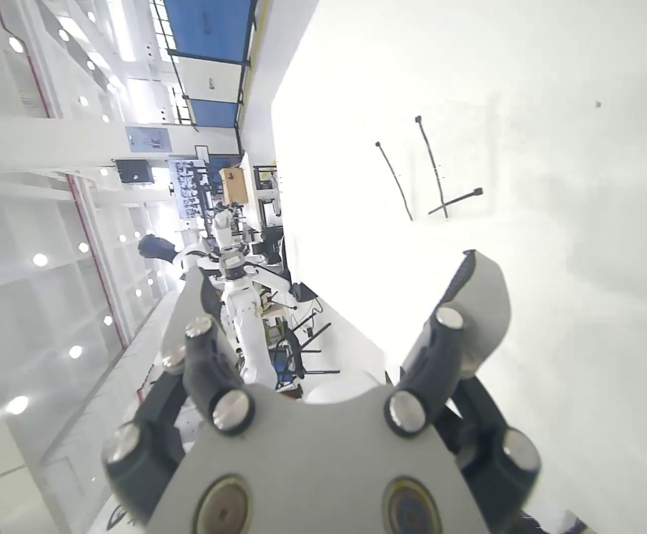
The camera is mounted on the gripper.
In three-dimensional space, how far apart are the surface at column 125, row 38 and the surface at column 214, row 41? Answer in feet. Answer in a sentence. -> Measured in 3D, the distance from the surface at column 125, row 38 to the surface at column 214, row 41 is 8.7 ft.
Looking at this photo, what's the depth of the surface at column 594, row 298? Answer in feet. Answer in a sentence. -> The z-distance from the camera to the surface at column 594, row 298 is 0.5 ft.
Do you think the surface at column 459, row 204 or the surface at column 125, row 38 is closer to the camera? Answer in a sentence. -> Of the surface at column 459, row 204 and the surface at column 125, row 38, the shallower in depth is the surface at column 459, row 204.
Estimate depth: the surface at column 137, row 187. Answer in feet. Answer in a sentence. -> The camera sees the surface at column 137, row 187 at a depth of 15.8 ft.
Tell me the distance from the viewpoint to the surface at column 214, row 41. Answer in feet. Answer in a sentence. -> In camera coordinates, the surface at column 214, row 41 has a depth of 9.4 ft.
